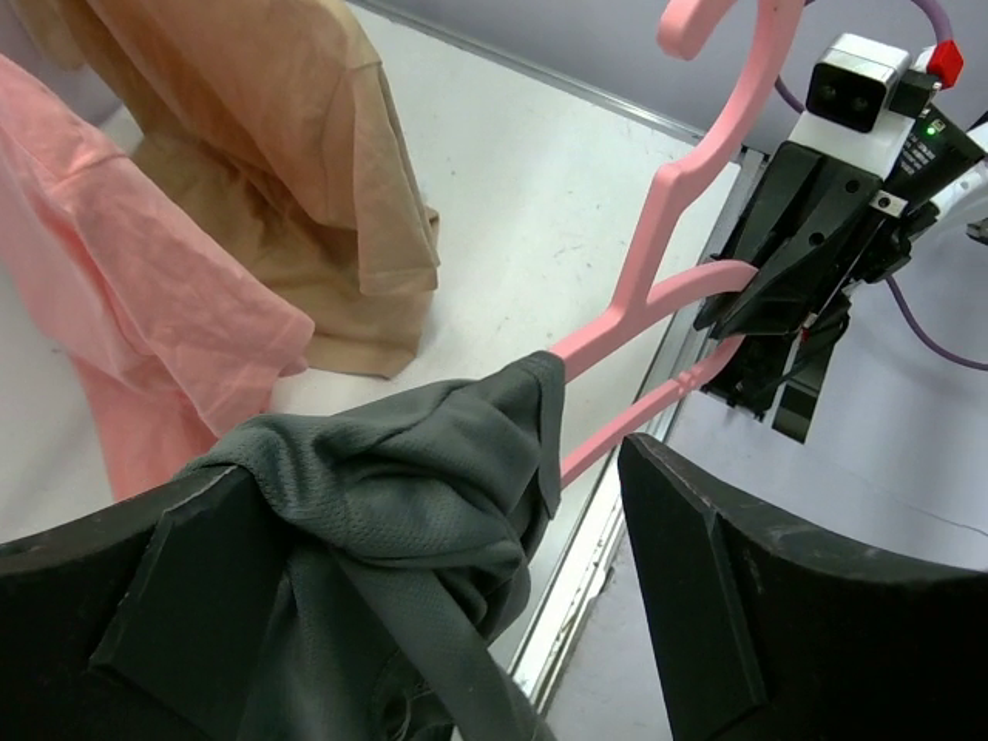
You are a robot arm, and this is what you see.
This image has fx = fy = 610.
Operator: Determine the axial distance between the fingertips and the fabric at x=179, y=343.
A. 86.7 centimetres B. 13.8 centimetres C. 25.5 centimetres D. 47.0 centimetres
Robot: B. 13.8 centimetres
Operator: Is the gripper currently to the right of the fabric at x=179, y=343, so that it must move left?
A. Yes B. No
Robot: A. Yes
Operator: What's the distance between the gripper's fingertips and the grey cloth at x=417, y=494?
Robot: 1.8 centimetres
